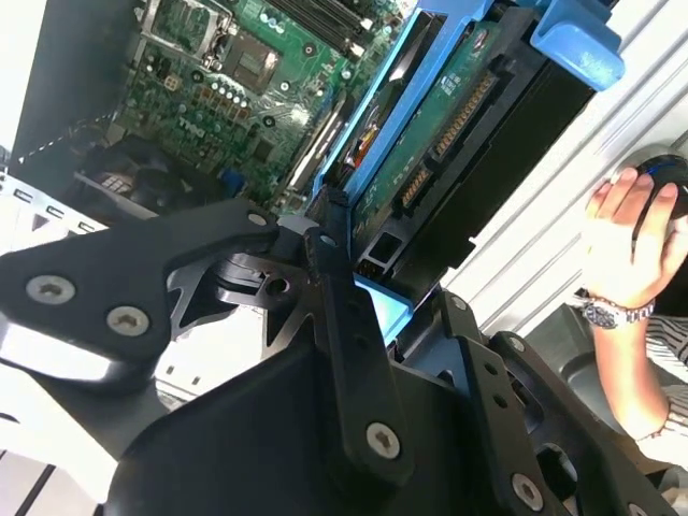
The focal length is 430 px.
Depth of the surface at (386, 190) minus depth of the surface at (116, 288), in cm? 5.9 cm
Would you say the surface at (444, 464) or the surface at (223, 343) is farther from the camera? the surface at (223, 343)
Which is the far one, the surface at (466, 423) or the surface at (120, 151)? the surface at (120, 151)
Can you tell how far the surface at (86, 287) is from the camera, in cm? 6.9 cm
